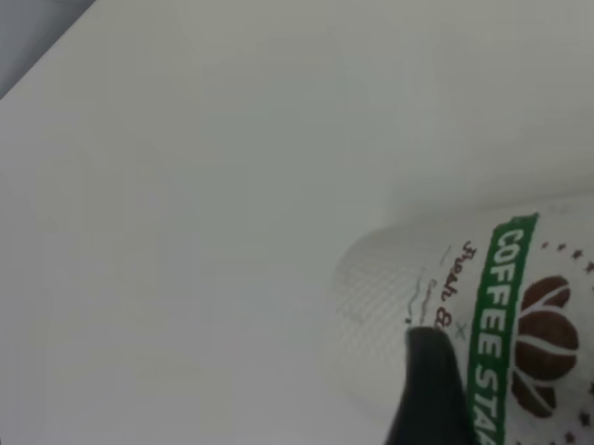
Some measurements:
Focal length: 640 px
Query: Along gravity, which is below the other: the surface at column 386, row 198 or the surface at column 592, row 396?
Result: The surface at column 386, row 198
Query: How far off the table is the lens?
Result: Approximately 20.2cm
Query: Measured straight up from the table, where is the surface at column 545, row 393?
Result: Approximately 8.9cm
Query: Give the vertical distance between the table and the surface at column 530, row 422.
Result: Approximately 8.8cm
